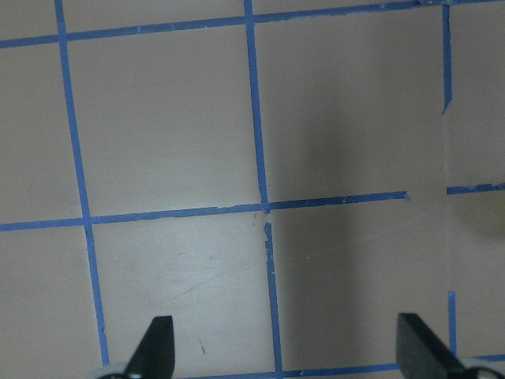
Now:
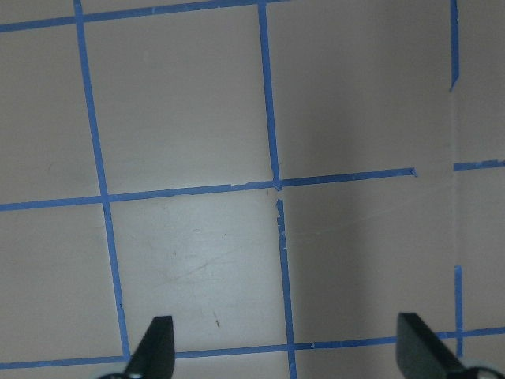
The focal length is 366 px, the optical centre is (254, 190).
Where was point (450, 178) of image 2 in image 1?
[443, 202]
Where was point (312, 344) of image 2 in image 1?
[301, 372]
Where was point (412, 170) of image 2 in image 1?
[404, 193]
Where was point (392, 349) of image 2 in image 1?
[384, 377]
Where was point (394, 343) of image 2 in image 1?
[385, 370]
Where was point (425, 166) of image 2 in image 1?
[417, 189]
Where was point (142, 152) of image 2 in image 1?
[126, 173]
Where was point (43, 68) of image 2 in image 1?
[25, 86]
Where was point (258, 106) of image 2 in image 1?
[246, 127]
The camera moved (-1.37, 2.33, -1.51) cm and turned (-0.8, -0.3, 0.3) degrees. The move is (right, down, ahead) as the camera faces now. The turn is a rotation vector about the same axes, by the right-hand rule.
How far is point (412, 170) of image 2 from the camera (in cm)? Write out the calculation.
In image 1: (404, 193)
Lens distortion: small
Corrected for the turn = (404, 193) rotated by (0.8, 0.3, -0.3) degrees = (406, 187)
Parallax in y = 187 - 170 = 17 px
Pixels from centre = 187 - 190 = -3 px
Depth = (focal length * move down - pixels from centre * move ahead) / parallax = (366 * 2.33 - (-3) * (-1.51)) / 17 = (852.78 - 4.53) / 17 = 848.25 / 17 = 49.9 cm
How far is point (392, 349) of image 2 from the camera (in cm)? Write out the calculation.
In image 1: (384, 377)
Lens distortion: small
Corrected for the turn = (384, 377) rotated by (0.8, 0.3, -0.3) degrees = (386, 370)
Parallax in y = 370 - 349 = 21 px
Pixels from centre = 370 - 190 = 180 px
Depth = (focal length * move down - pixels from centre * move ahead) / parallax = (366 * 2.33 - 180 * (-1.51)) / 21 = (852.78 - (-271.8)) / 21 = 1124.58 / 21 = 53.6 cm
